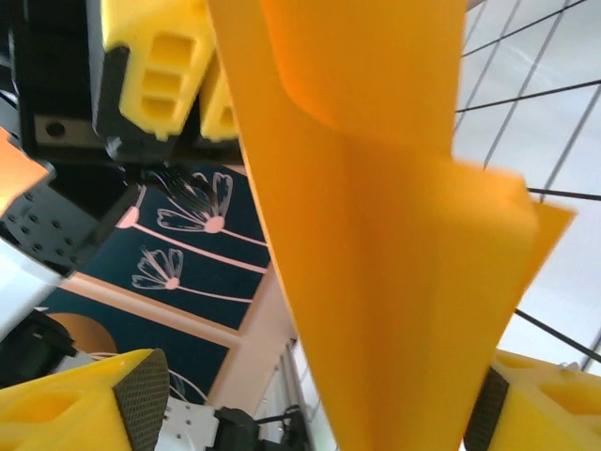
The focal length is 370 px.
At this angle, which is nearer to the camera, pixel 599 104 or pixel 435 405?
pixel 435 405

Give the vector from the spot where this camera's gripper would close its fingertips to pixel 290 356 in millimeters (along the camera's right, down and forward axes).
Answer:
(-21, 224, 660)

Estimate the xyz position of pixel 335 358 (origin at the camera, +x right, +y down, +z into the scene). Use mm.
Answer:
(6, 23, 65)

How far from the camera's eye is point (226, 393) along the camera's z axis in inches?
31.87

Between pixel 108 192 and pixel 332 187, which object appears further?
pixel 108 192

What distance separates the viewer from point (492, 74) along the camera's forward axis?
1.530ft

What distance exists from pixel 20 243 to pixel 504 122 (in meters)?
0.458

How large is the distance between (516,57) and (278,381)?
0.683 m

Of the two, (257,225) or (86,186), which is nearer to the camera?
(86,186)

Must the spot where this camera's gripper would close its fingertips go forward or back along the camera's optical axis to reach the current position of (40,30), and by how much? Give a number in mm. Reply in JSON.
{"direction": "forward", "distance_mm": 32}

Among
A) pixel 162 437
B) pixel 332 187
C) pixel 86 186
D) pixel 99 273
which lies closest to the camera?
pixel 332 187

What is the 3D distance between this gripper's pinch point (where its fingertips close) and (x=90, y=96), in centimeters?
12.5

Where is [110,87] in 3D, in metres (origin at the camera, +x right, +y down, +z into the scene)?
(-0.051, -0.038, 0.100)

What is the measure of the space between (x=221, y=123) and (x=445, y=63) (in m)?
0.084

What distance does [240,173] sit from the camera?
2.392ft

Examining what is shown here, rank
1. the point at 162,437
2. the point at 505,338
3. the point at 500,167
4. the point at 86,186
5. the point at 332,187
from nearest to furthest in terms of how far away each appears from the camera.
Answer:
the point at 332,187, the point at 86,186, the point at 505,338, the point at 500,167, the point at 162,437

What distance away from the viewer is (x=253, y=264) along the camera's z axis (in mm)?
764

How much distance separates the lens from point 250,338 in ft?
2.602

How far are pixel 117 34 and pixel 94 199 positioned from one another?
0.164m

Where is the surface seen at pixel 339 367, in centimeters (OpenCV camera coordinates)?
(0.7, 2.5, 6.6)

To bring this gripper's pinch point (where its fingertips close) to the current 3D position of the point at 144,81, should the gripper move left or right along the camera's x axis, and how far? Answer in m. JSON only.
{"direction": "left", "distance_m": 0.045}

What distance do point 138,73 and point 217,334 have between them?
2.434 ft

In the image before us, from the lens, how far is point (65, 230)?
0.229 meters

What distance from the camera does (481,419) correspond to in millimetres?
77

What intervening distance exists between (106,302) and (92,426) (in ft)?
2.446

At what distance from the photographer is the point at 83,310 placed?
2.361 feet

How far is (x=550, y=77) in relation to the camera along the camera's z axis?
0.363 metres
